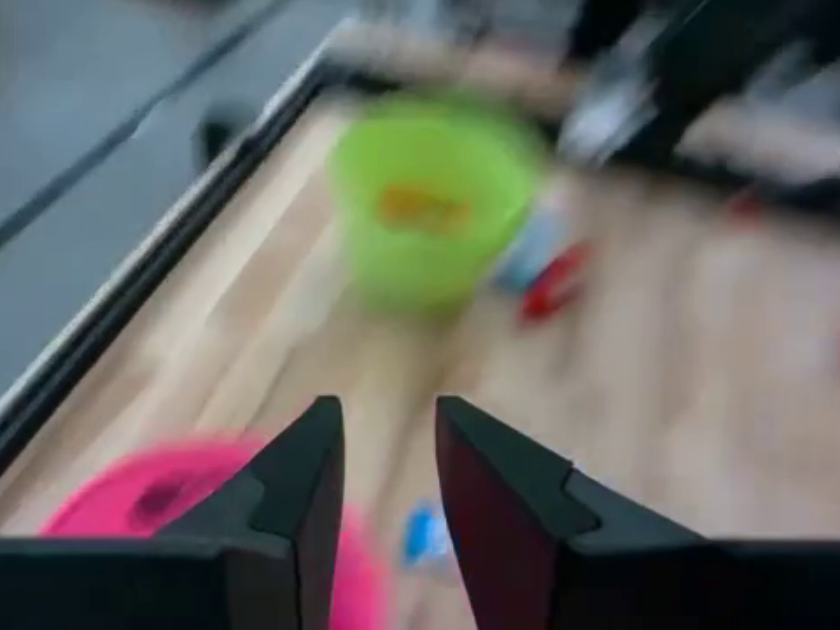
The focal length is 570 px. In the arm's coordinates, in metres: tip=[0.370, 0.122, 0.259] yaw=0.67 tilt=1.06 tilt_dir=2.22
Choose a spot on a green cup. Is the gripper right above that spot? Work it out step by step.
Green cup: pixel (441, 147)
Where the gripper would land: below the image
Offset right in the image ≈ 0.082 m
Offset up in the image ≈ 0.360 m
Image right, in the arm's axes = (cos(yaw), sin(yaw)) = (cos(0.67), sin(0.67)) = (0.784, 0.621)
Image up, in the arm's axes = (-sin(yaw), cos(yaw)) = (-0.621, 0.784)
Move = offset right × image right + offset up × image up = 0.082 × (0.784, 0.621) + 0.360 × (-0.621, 0.784) = (-0.159, 0.333) m
Goal = tip + move = (0.370, 0.122) + (-0.159, 0.333) = (0.211, 0.455) m
Length of the move = √((-0.159)² + 0.333²) = 0.369 m
Lined up (within 0.02 m)? 0.369 ≥ 0.02, so no
